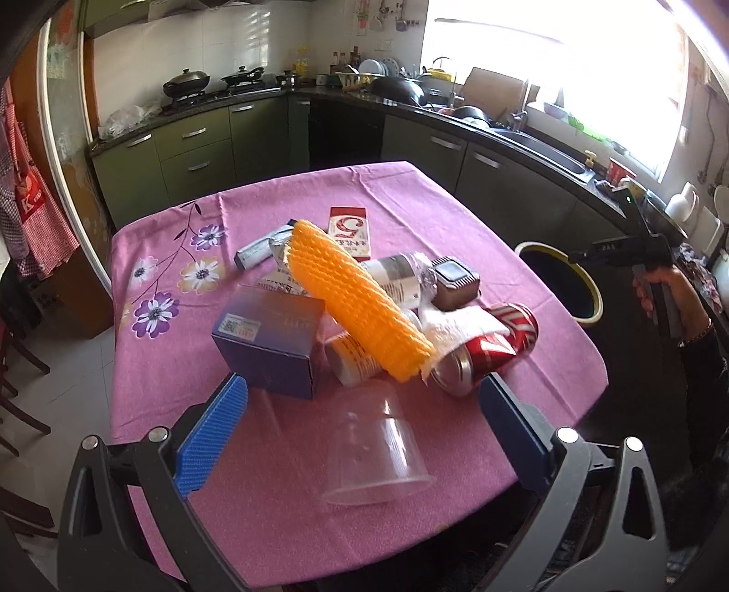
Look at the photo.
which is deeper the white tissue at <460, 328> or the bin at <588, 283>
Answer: The bin.
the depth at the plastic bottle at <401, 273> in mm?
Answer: ~270 mm.
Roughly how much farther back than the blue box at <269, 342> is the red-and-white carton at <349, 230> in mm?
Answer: ~167 mm.
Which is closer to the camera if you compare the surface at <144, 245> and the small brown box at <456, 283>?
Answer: The small brown box at <456, 283>.
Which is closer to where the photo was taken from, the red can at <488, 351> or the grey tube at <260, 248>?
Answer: The red can.
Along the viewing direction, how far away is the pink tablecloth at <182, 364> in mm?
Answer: ~239 mm.
